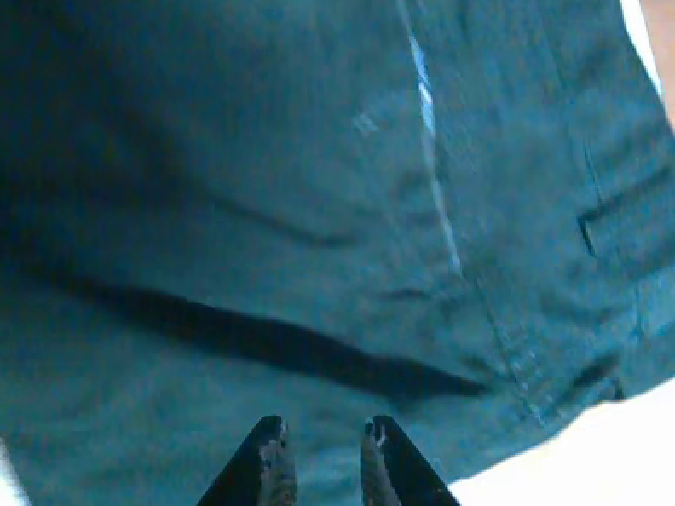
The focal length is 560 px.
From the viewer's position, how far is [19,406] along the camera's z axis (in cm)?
15.9

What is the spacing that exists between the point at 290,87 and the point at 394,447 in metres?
0.13

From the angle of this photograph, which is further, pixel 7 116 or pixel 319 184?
pixel 319 184

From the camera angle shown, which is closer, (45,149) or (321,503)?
(45,149)

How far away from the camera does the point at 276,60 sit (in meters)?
0.18

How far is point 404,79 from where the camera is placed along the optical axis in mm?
199

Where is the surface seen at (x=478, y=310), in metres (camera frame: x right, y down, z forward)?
(0.056, 0.023, 0.221)

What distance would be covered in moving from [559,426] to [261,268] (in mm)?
155

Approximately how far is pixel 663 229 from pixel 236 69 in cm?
21.4

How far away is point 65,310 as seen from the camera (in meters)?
0.16

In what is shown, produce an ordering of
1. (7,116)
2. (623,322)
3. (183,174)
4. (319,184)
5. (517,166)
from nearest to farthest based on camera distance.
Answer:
(7,116) → (183,174) → (319,184) → (517,166) → (623,322)

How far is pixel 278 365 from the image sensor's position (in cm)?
18.9

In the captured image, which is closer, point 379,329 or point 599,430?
point 379,329

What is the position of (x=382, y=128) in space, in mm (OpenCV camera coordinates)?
(16, -44, 197)

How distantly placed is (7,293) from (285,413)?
3.74 inches

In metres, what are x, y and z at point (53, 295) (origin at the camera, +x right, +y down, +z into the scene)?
(-0.083, 0.012, 0.159)

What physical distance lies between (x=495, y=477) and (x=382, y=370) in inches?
3.07

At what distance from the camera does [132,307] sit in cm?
16.9

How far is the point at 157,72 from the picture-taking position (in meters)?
0.16

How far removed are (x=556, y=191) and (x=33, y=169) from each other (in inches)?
7.77

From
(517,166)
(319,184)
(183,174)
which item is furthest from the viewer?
(517,166)

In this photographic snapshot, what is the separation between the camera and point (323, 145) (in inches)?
7.40

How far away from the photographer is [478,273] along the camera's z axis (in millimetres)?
220
